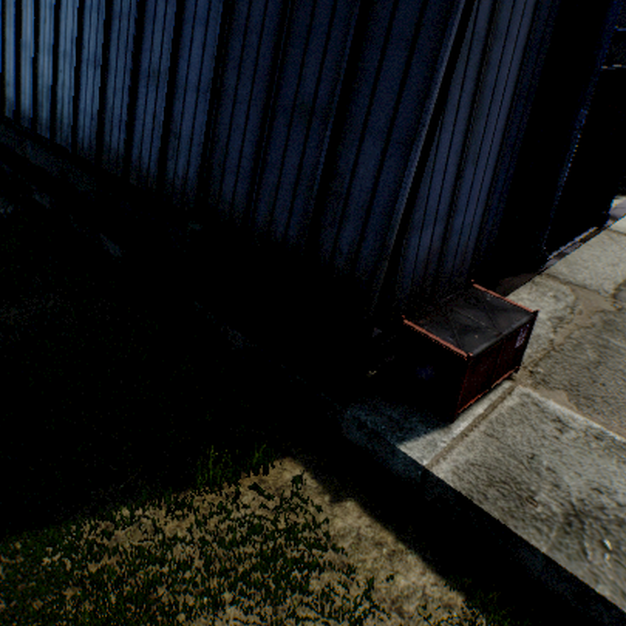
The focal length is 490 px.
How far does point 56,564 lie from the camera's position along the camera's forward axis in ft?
18.8

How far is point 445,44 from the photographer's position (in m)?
5.55

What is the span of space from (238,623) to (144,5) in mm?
10783

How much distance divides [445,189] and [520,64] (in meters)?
2.30

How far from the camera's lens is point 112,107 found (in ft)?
36.2

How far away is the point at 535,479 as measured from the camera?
6.64 m

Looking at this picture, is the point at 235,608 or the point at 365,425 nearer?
the point at 235,608

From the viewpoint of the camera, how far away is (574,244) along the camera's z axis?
13.2 meters

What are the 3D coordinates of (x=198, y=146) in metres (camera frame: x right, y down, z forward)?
(-2.16, -3.15, 9.06)

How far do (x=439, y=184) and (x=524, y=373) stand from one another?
3530 millimetres

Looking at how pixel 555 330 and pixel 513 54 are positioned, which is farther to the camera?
pixel 555 330

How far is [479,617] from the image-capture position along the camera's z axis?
582 centimetres

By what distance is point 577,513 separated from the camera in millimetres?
6255

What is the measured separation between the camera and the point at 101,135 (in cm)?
1156

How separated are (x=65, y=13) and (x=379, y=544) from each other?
13.9 m

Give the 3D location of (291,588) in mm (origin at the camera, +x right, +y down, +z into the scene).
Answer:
(-265, 3149, 5852)

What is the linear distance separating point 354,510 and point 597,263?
9397mm

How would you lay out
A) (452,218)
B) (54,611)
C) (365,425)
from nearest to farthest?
(54,611) → (365,425) → (452,218)

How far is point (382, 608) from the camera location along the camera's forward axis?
573 cm

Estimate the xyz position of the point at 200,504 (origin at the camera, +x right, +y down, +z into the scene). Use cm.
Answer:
(-153, 256, 672)

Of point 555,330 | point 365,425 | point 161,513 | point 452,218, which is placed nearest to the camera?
point 161,513

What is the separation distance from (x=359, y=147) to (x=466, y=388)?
3.73 m

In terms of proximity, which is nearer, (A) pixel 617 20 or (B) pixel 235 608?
(B) pixel 235 608
